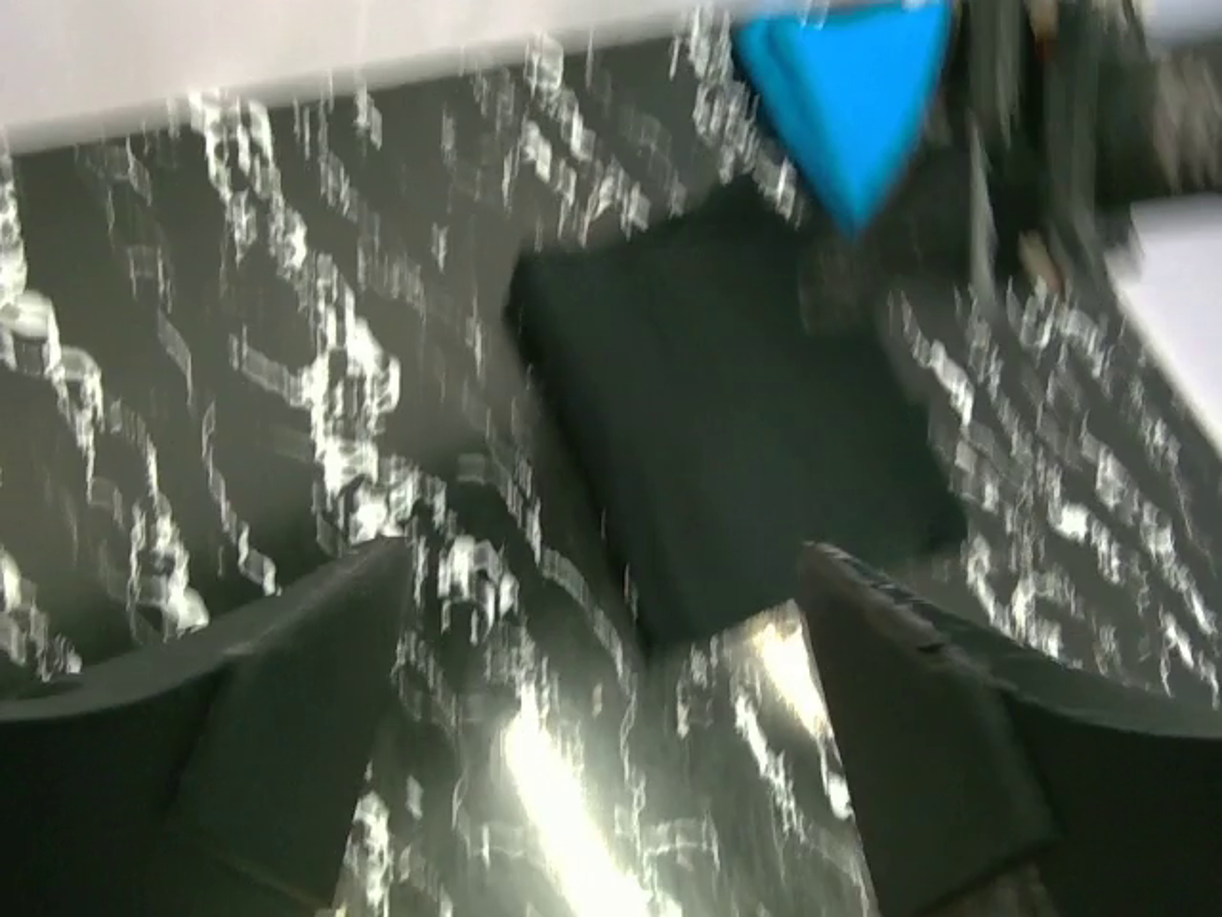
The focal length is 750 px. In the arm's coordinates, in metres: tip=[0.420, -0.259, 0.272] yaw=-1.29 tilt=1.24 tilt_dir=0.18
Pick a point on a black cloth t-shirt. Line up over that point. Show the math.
Black cloth t-shirt: at (736, 438)
Going straight down, the gripper lands at: (469, 674)
Offset right in the picture ≈ 0.152 m
Offset up in the picture ≈ 0.145 m
Picture right, in the arm's axes = (cos(yaw), sin(yaw)) = (cos(-1.29), sin(-1.29)) = (0.277, -0.961)
Picture up, in the arm's axes = (-sin(yaw), cos(yaw)) = (0.961, 0.277)
Move = offset right * picture right + offset up * picture up = 0.152 * (0.277, -0.961) + 0.145 * (0.961, 0.277) = (0.181, -0.106) m
Target = tip + move = (0.420, -0.259) + (0.181, -0.106) = (0.601, -0.365) m
Length of the move = sqrt(0.181^2 + (-0.106)^2) = 0.210 m
Lined up before the move (within 0.02 m)? 0.210 >= 0.02, so no
